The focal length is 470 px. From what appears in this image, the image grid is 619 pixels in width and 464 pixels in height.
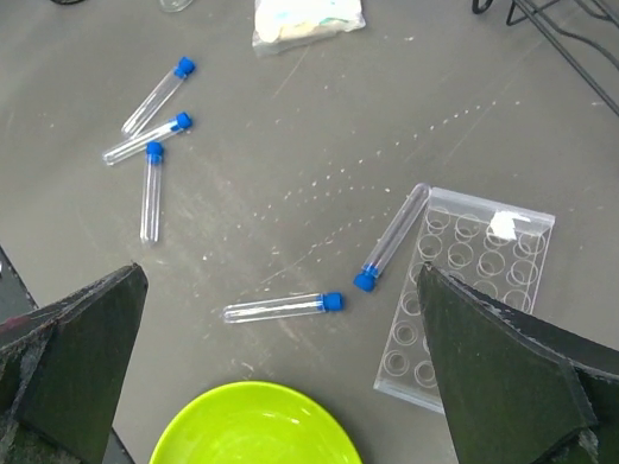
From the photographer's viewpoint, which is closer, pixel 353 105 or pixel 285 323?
pixel 285 323

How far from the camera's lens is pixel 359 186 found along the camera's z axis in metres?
0.350

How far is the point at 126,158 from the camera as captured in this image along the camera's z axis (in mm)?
397

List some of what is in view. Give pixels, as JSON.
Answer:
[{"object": "clear perforated rack", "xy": [459, 254]}]

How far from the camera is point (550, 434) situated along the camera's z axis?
8.0cm

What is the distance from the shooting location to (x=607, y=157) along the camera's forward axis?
0.321 meters

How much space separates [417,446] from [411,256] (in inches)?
4.82

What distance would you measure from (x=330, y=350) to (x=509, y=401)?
9.35 inches

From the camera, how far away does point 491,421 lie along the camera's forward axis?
0.102m

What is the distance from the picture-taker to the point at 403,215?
33.6cm

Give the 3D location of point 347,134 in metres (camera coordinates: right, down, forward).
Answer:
(0.030, -0.076, 0.362)

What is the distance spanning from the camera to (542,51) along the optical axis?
1.143ft

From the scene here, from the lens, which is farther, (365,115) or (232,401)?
(365,115)

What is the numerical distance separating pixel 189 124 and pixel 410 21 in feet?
0.659

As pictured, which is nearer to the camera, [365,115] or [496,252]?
[496,252]

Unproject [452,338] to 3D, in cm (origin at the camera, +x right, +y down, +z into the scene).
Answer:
(3.7, 2.8, 12.4)

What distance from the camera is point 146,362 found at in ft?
1.143
